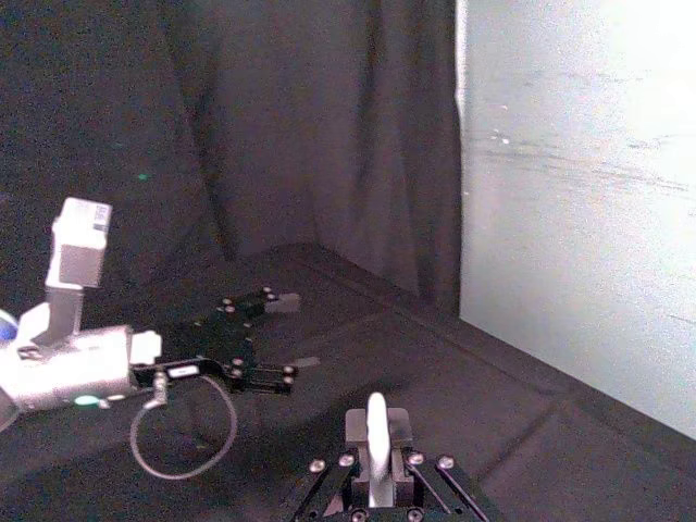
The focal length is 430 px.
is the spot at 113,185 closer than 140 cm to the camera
Yes
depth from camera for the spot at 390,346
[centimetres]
That's 55 cm.
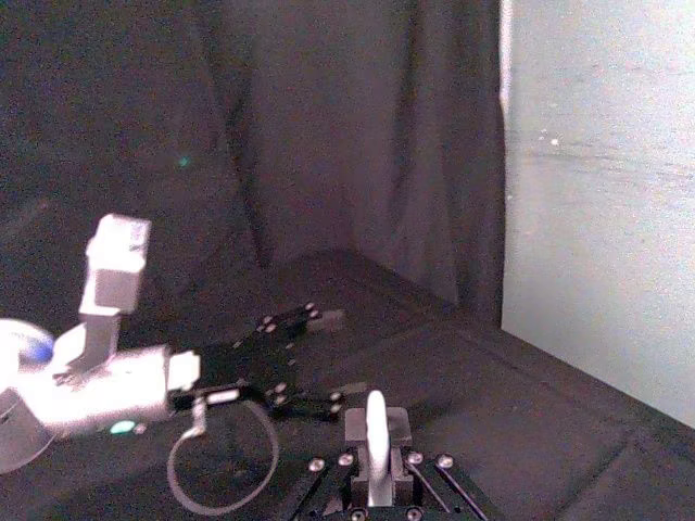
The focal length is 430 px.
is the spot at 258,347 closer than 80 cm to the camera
Yes
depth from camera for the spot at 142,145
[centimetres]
That's 66 cm.
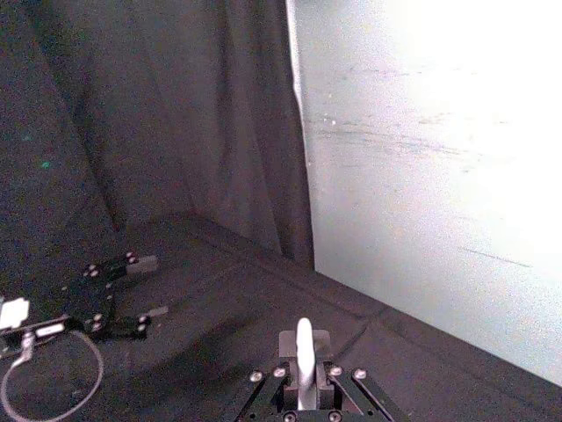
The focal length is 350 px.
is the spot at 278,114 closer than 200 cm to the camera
Yes
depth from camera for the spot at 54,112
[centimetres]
That's 67 cm.
